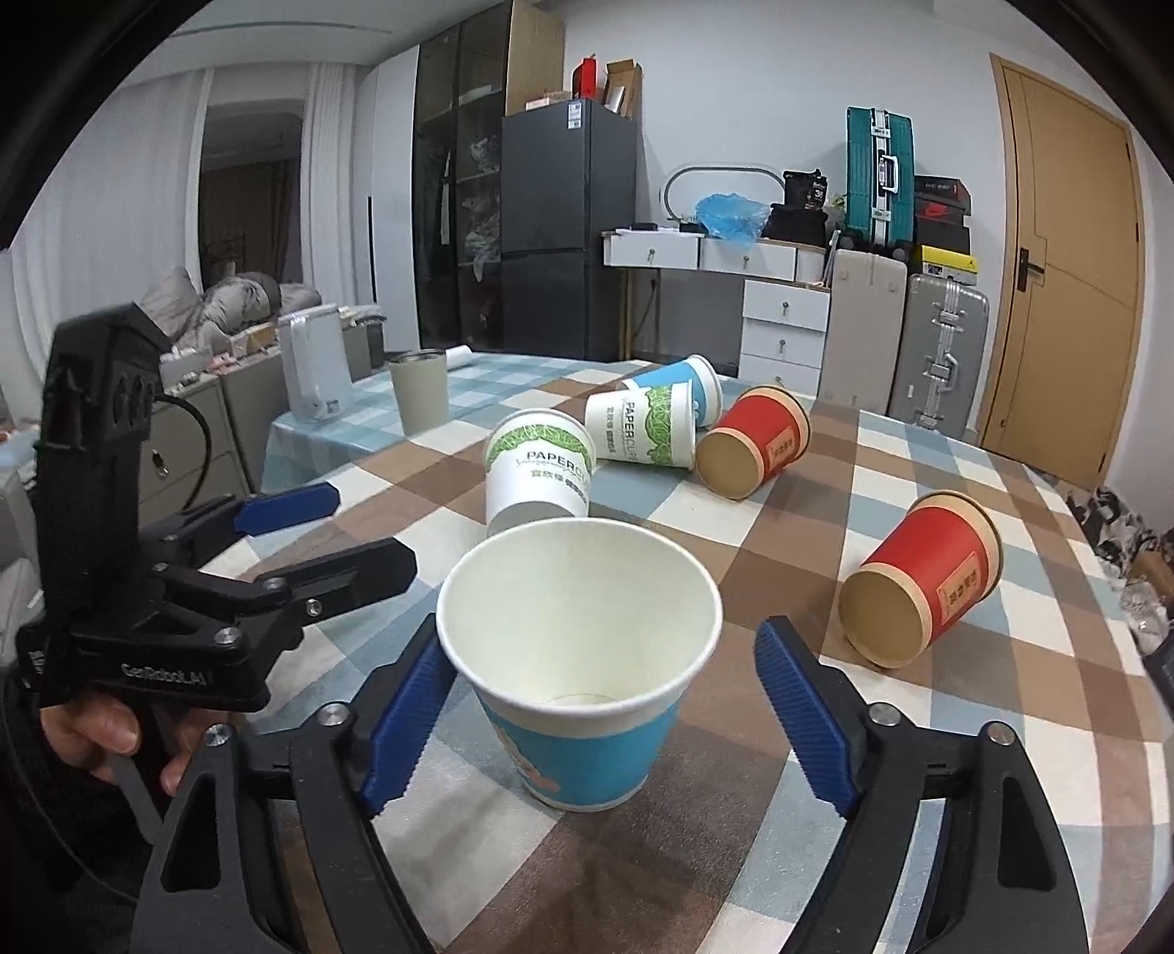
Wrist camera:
Tell me the distance from the viewpoint to the red cup at column 764, row 432.
A. 14 cm B. 21 cm C. 32 cm
=> C.
Before I do anything, I need to know how wide the red cup at column 764, row 432 is.
A. 3 cm B. 6 cm
=> B.
what depth is the blue-and-white paper cup at column 580, row 627 at
A. 25 cm B. 8 cm C. 14 cm
=> C.
